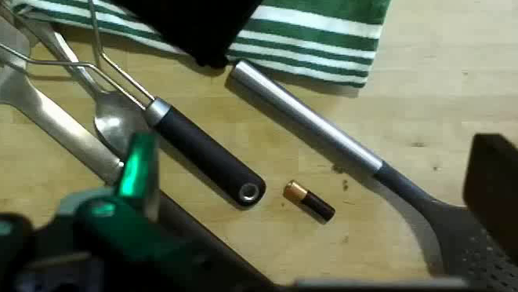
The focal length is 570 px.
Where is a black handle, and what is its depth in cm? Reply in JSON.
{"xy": [214, 159], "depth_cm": 50.9}
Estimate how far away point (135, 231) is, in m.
0.108
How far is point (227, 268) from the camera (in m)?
0.091
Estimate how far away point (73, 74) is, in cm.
52.3
